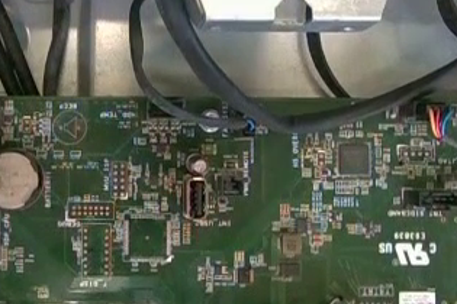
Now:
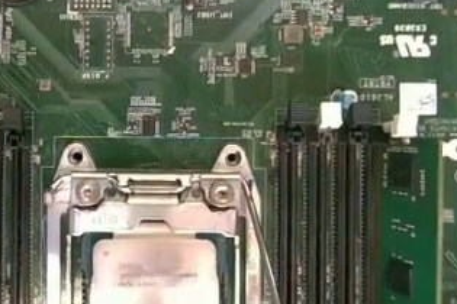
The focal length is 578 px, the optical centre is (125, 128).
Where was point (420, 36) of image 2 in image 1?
[419, 244]
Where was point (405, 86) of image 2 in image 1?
[404, 294]
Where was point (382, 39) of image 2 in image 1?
[381, 247]
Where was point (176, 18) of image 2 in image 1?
[174, 226]
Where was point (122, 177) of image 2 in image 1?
out of view
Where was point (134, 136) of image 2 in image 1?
out of view
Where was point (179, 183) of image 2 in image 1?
out of view
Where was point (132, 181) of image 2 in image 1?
out of view
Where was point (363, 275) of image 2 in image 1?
out of view
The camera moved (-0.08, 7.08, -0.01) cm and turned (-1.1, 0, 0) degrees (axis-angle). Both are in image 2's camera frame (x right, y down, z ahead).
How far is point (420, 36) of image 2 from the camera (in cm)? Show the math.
Same point in image 1: (419, 244)
Lens distortion: small
Without the rotation = (419, 244) rotated by (1.1, 0, 0) degrees = (418, 232)
Parallax in y = 232 - 36 = 196 px
Pixels from centre = 232 - 128 = 104 px
Depth = (focal length * move down - pixels from centre * move ahead) / parallax = (578 * 7.08 - 104 * (-0.01)) / 196 = (4092.24 - (-1.04)) / 196 = 4093.28 / 196 = 20.9 cm
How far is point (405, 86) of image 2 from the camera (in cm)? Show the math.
Same point in image 1: (404, 294)
Lens distortion: small
Without the rotation = (404, 294) rotated by (1.1, 0, 0) degrees = (403, 282)
Parallax in y = 282 - 86 = 196 px
Pixels from centre = 282 - 128 = 154 px
Depth = (focal length * move down - pixels from centre * move ahead) / parallax = (578 * 7.08 - 154 * (-0.01)) / 196 = (4092.24 - (-1.54)) / 196 = 4093.78 / 196 = 20.9 cm
